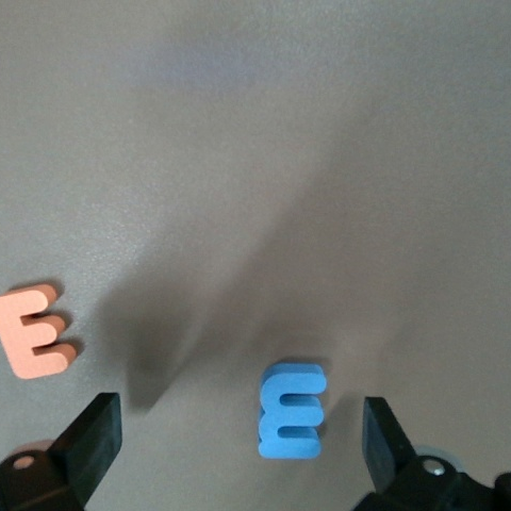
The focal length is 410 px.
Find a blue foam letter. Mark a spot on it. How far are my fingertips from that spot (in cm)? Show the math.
Where the fingertips would meet: at (242, 415), depth ≈ 16.4 cm
Blue foam letter: at (292, 412), depth ≈ 15.3 cm
Ahead = object depth - fingertip depth = 15.3 - 16.4 = -1.1 cm
Right of the fingertips ≈ 1.9 cm
Down from the fingertips ≈ -0.6 cm
Distance = √(ahead² + right² + down²) = √((-1.1)² + 1.9² + (-0.6)²) = 2.3 cm
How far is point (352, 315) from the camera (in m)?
0.153
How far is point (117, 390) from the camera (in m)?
0.157
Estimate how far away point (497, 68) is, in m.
0.134
